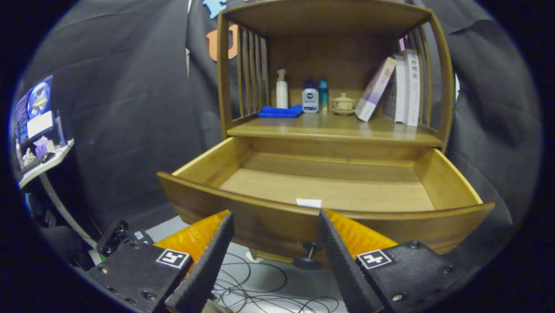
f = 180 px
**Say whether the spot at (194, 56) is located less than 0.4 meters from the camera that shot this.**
no

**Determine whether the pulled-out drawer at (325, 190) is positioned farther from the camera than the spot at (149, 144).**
no

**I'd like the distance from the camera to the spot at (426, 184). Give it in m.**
0.297 meters

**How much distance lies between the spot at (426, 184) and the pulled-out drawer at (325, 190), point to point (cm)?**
24.9 centimeters

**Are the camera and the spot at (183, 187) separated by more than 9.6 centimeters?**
yes

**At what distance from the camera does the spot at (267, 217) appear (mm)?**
185 millimeters

